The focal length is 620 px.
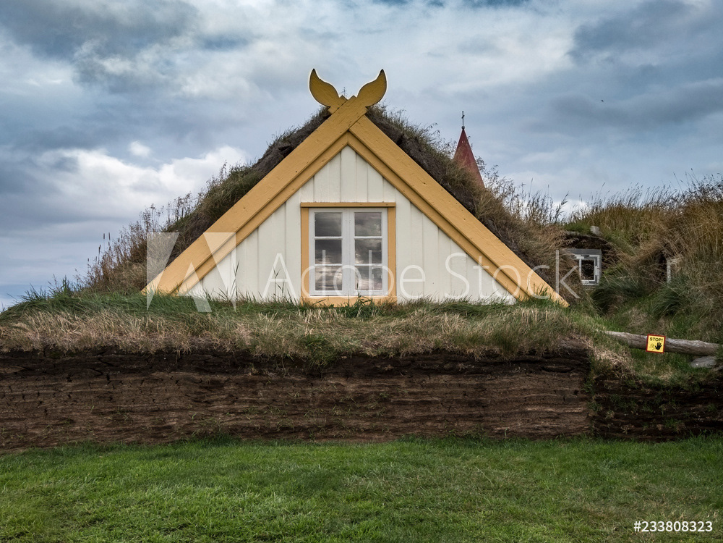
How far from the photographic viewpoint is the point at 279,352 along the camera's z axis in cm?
719

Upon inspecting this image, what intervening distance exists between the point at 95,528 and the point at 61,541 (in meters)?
0.24

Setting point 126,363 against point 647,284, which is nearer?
point 126,363

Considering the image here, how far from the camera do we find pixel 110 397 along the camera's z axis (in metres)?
7.16

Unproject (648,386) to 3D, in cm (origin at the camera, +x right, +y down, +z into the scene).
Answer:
(347, 139, 757)

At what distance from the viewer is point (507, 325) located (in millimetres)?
7469

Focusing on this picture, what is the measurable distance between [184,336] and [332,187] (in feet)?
10.7

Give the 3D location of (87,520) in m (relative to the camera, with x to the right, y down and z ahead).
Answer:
(-2.17, 1.97, 4.95)

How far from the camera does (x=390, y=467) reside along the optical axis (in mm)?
5898

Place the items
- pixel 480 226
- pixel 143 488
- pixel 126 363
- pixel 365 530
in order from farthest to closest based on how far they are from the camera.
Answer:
pixel 480 226, pixel 126 363, pixel 143 488, pixel 365 530

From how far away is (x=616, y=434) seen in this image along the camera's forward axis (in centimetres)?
741

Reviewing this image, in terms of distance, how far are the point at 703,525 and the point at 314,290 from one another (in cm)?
572

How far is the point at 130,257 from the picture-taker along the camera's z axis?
38.8 ft

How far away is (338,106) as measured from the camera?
9359 mm

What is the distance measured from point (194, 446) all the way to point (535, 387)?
12.9 ft

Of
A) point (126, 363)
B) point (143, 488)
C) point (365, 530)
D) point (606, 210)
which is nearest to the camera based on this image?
point (365, 530)

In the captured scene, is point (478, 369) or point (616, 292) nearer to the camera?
point (478, 369)

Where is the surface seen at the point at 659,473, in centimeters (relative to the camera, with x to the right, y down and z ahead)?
(296, 201, 621)

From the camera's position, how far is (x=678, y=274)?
10859 mm

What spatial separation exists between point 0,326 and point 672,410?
326 inches

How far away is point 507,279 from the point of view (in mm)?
9250

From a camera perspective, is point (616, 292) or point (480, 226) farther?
point (616, 292)

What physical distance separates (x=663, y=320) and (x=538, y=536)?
677 centimetres
